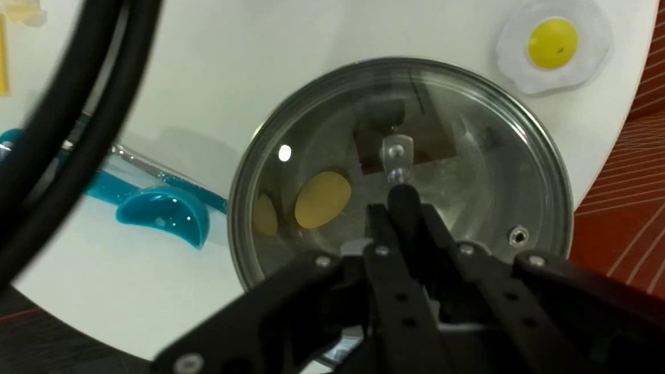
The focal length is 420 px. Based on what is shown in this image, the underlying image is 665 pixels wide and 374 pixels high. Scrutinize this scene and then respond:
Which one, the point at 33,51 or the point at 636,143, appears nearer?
the point at 33,51

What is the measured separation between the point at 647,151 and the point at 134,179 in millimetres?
509

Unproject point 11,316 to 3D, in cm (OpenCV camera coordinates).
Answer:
(-100.2, 40.3, 128.5)

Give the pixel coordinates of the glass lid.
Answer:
(451, 176)

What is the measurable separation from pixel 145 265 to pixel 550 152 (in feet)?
1.05

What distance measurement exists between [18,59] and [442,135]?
33.3 centimetres

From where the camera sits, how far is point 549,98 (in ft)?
0.97

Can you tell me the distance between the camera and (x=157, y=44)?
1.025 feet

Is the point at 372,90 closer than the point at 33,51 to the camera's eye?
Yes

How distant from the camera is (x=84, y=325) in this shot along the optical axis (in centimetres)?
38.3

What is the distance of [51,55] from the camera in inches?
12.71

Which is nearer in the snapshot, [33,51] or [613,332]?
[613,332]

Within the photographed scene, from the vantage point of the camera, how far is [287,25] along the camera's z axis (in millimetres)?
300

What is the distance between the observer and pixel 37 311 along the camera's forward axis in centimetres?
127.3

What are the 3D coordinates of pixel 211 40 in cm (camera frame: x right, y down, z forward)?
(-8.9, -10.8, 30.7)

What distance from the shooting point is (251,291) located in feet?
0.35

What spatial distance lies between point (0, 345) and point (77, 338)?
0.27 metres

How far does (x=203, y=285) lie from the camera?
0.36 m
